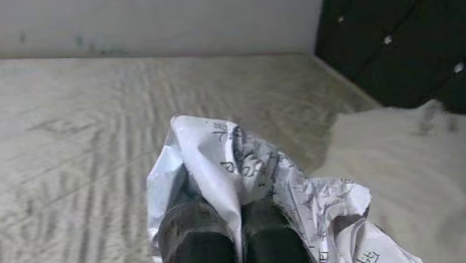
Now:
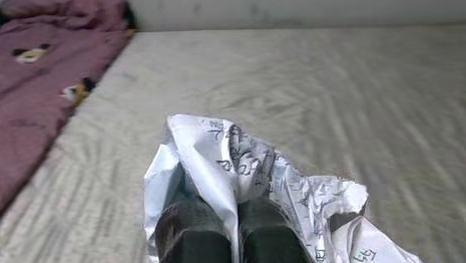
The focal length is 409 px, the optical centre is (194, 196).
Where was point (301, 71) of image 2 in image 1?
[109, 96]
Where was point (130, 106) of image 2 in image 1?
out of view
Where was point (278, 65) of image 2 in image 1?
[89, 91]
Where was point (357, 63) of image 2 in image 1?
[161, 89]
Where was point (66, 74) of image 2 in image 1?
out of view
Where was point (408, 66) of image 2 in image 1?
[204, 91]
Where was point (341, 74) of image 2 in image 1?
[144, 99]
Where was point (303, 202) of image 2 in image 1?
moved
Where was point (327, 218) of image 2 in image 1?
moved
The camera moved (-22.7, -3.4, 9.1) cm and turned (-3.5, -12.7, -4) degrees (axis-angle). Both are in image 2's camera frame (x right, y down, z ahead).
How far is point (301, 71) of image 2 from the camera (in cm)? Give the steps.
In image 1: (109, 96)
Lens distortion: small
With the camera's turn undone = (109, 96) rotated by (3.5, 12.7, 4) degrees = (208, 69)
Shift in x = 208 - 301 = -93 px
Pixels from centre = 208 - 194 = 14 px
Depth = (focal length × move right - pixels from centre × move ahead) / shift = (409 × (-22.7) - 14 × 9.1) / (-93) = (-9284.3 - 127.4) / (-93) = -9411.7 / (-93) = 101.2 cm
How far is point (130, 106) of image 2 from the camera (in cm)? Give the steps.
In image 1: out of view, so can't triangulate
Depth by eye ≈ 91.4 cm
